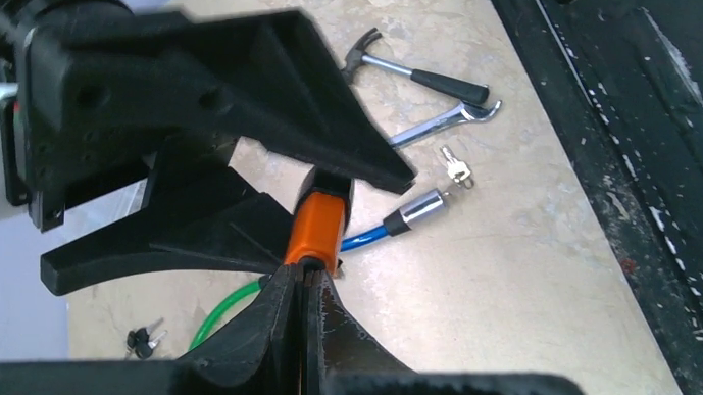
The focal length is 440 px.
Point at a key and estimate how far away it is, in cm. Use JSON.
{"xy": [458, 171], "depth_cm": 41.4}
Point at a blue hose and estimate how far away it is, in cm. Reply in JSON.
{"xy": [378, 233], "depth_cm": 42.6}
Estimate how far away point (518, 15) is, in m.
0.418
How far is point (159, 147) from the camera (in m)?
0.176
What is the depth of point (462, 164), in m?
0.413
